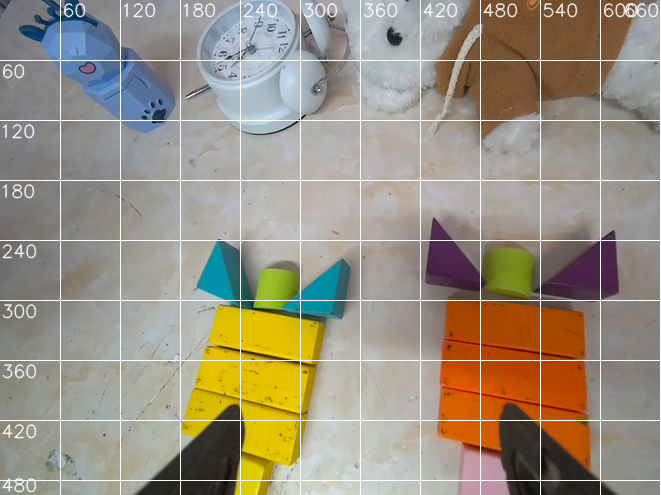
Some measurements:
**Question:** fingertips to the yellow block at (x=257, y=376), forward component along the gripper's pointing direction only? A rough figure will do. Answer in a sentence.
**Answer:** The forward offset of the yellow block at (x=257, y=376) from the gripper's fingertips along the tool axis is 0.10 m.

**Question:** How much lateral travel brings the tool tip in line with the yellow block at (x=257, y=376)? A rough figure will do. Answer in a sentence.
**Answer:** To line the gripper up with the yellow block at (x=257, y=376), it needs to move 0.08 m to the left.

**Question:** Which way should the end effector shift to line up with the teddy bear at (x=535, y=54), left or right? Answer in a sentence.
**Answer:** With the gripper as reference, the teddy bear at (x=535, y=54) sits to the right.

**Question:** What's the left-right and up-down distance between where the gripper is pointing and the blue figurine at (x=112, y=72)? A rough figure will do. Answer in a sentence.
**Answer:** You point straight at the blue figurine at (x=112, y=72) after moving 0.25 m to the left and 0.11 m up.

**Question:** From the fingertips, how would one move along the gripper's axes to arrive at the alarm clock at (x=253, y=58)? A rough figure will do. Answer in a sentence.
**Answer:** In the tool frame, the alarm clock at (x=253, y=58) is offset from the fingertips by 0.11 m to the left, 0.12 m up and 0.26 m forward.

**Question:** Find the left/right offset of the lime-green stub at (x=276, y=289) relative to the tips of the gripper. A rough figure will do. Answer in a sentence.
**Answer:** The lateral offset of the lime-green stub at (x=276, y=289) from the gripper fingertips is 0.07 m to the left.

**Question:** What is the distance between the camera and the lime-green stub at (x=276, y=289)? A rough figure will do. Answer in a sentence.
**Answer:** Looking through the camera, the lime-green stub at (x=276, y=289) is about 0.24 m away.

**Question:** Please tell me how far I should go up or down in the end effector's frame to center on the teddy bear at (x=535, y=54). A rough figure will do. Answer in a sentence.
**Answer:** To bring the jaws onto the teddy bear at (x=535, y=54) vertically in the wrist view, the gripper should travel 0.12 m up.

